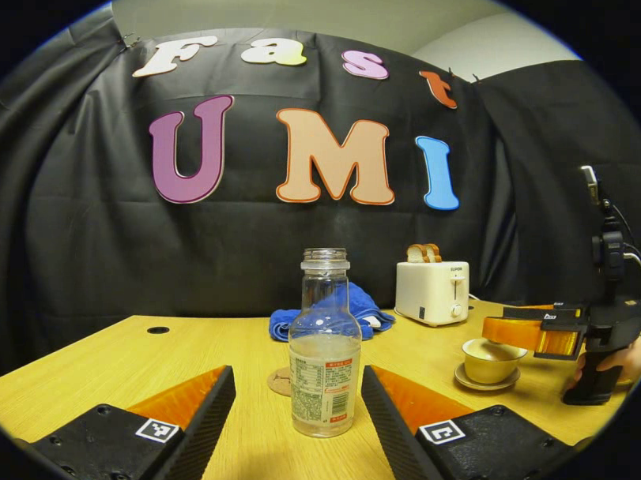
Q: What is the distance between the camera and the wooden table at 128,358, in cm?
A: Roughly 26.2 cm
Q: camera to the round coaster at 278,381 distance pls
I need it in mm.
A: Roughly 266 mm
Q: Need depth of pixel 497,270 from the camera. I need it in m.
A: Roughly 0.794 m
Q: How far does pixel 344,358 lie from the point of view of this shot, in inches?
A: Roughly 6.2 in
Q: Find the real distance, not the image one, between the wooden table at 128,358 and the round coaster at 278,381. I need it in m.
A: Roughly 0.243 m
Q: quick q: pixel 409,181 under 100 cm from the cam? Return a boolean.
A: True
